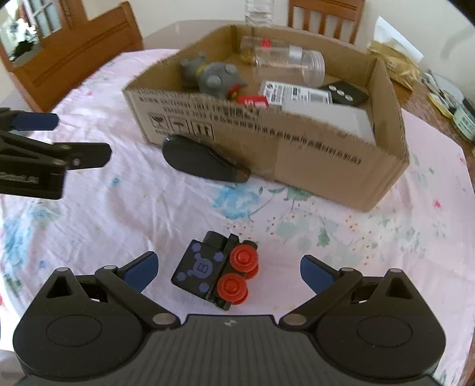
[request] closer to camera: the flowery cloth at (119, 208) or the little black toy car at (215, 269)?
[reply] the little black toy car
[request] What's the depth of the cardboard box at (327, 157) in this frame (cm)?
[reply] 14.6 cm
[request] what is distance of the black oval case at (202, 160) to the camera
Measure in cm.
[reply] 18.9 cm
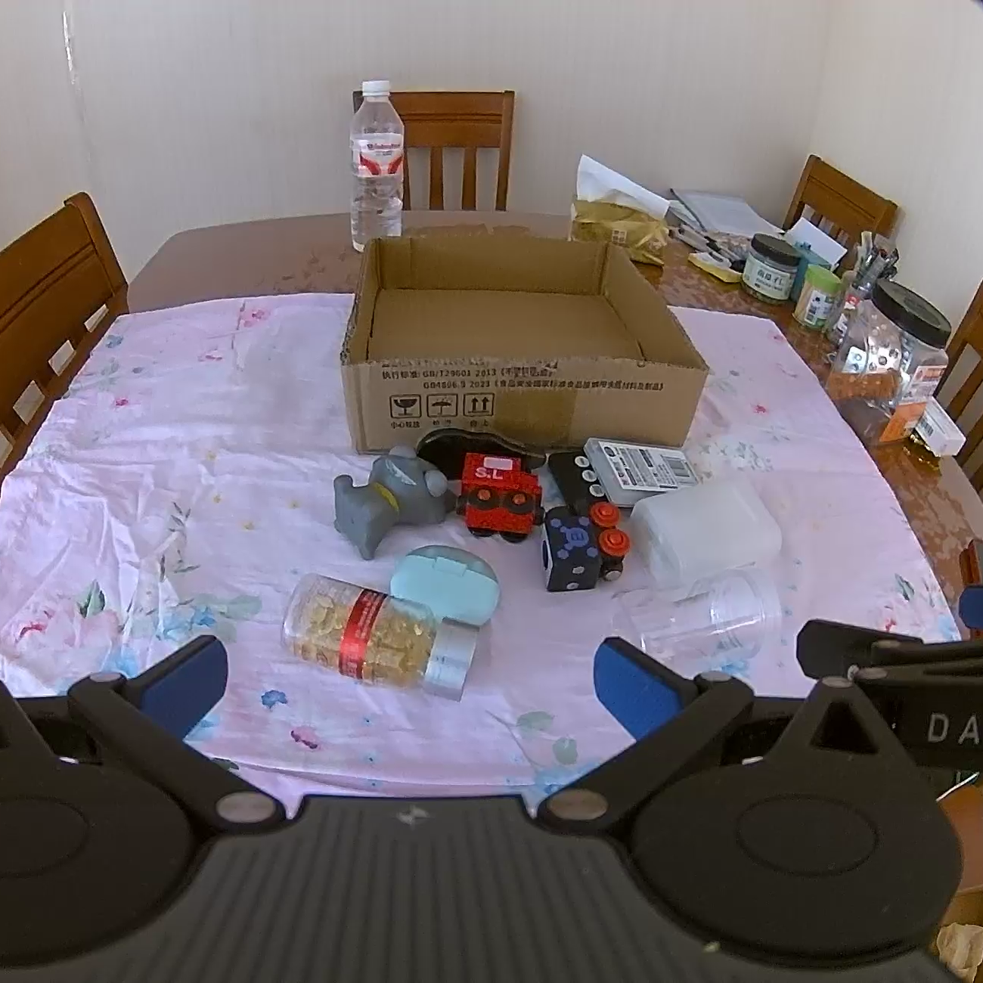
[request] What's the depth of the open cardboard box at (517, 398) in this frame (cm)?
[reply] 35.9 cm
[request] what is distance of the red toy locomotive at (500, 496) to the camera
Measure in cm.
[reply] 33.5 cm
